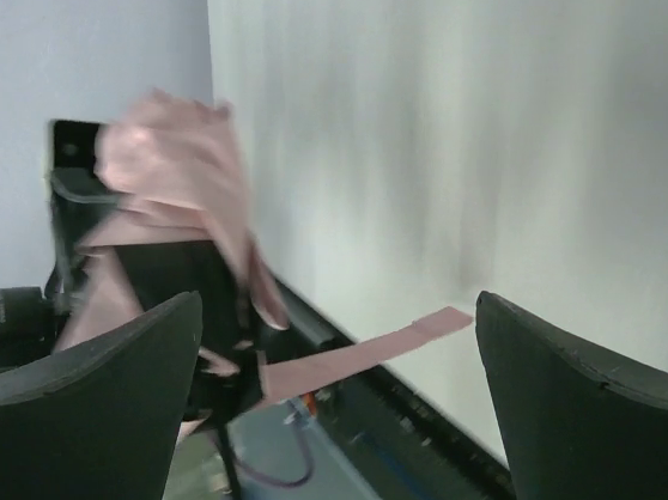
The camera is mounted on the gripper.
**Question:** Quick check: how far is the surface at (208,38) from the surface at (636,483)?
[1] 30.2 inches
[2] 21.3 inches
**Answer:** [1] 30.2 inches

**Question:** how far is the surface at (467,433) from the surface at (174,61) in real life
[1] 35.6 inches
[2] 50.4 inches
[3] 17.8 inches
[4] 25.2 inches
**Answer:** [4] 25.2 inches

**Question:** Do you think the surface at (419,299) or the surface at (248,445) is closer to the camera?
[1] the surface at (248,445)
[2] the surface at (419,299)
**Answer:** [2] the surface at (419,299)

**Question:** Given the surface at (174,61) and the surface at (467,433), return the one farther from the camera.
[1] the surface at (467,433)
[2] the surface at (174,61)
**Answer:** [2] the surface at (174,61)

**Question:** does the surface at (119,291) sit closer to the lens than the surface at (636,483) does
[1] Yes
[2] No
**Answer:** [2] No

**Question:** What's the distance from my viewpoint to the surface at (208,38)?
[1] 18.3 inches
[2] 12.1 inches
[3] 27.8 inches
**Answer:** [3] 27.8 inches

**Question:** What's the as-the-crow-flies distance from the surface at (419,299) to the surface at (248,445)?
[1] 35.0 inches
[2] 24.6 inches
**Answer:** [2] 24.6 inches

